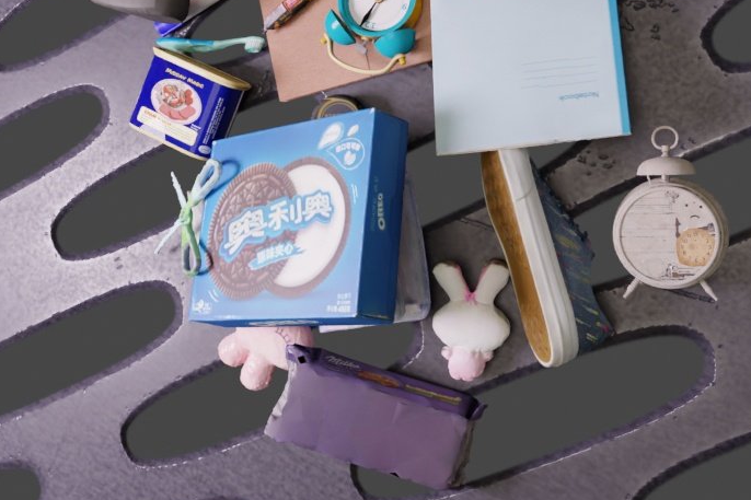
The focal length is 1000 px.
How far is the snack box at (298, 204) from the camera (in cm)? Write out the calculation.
Opposite edges: (202, 216), (402, 216)
Physical size ≈ 19.7 cm
Size in the image = 402 - 202 = 200 px
Depth = focal length × physical size / size in the image = 1000 × 19.7 / 200 = 98.5 cm
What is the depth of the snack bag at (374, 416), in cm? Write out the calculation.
Opposite edges: (283, 390), (470, 447)
Physical size ≈ 19.2 cm
Size in the image = √((470 - 283)² + (447 - 390)²) = 195 px
Depth = focal length × physical size / size in the image = 1000 × 19.2 / 195 = 98.5 cm
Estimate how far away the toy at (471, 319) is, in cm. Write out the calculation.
Opposite edges: (458, 264), (461, 381)
Physical size ≈ 11.5 cm
Size in the image = √((461 - 458)² + (381 - 264)²) = 117 px
Depth = focal length × physical size / size in the image = 1000 × 11.5 / 117 = 98.3 cm
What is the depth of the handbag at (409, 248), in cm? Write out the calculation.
Opposite edges: (409, 175), (318, 331)
Physical size ≈ 18.4 cm
Size in the image = √((409 - 318)² + (331 - 175)²) = 181 px
Depth = focal length × physical size / size in the image = 1000 × 18.4 / 181 = 101.7 cm
